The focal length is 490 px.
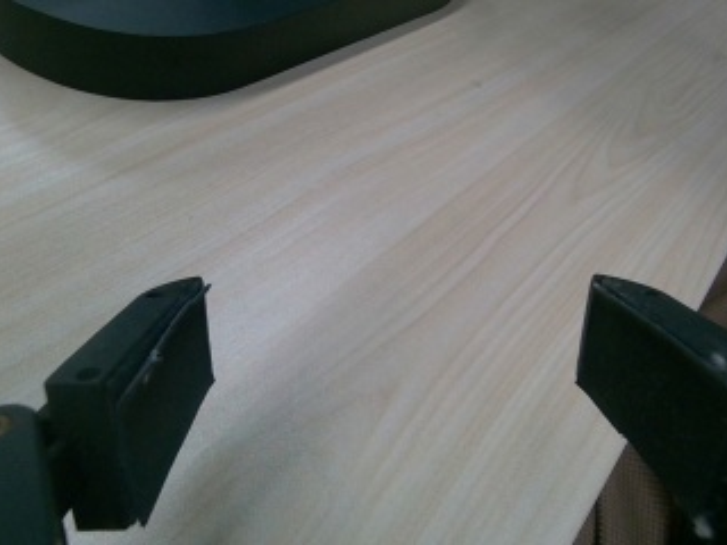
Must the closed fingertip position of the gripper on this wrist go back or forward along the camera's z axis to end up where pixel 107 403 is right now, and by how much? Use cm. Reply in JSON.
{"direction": "back", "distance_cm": 5.0}

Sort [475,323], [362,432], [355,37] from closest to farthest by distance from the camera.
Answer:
[362,432], [475,323], [355,37]

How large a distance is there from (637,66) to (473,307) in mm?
250

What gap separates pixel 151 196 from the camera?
0.561ft

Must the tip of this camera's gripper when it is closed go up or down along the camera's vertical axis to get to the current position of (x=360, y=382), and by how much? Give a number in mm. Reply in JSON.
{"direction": "down", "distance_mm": 28}

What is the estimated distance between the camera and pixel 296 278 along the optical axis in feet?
0.557

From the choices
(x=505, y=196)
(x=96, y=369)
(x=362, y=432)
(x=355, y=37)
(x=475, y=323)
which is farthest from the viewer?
(x=355, y=37)

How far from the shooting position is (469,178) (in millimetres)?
222

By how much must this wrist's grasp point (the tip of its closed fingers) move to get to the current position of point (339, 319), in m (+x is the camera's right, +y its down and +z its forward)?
(-0.015, 0.009, 0.053)

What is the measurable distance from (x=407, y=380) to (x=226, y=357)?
58 mm

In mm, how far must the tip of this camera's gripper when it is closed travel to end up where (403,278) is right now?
70

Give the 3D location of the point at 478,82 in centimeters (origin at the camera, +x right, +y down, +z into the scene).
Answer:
(6.1, -10.2, 26.5)

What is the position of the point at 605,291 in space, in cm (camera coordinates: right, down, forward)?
(4.3, 0.3, 8.9)

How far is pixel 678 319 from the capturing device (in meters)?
0.078

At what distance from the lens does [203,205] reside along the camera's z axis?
17.5 centimetres

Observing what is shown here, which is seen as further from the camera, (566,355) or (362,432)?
(566,355)

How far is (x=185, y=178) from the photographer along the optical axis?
0.587ft

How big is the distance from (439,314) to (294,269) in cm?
5.4

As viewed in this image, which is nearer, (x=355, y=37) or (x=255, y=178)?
(x=255, y=178)

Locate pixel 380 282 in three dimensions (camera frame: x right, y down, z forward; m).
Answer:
(0.006, 0.004, 0.178)

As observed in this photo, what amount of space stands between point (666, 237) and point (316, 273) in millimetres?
175

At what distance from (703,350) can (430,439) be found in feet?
0.317

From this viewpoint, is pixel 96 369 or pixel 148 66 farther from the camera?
pixel 148 66

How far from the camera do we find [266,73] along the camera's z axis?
0.716 feet

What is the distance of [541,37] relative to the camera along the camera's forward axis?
31.3 cm

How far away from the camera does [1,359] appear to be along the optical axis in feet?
0.427

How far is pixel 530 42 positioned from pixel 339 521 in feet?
0.964
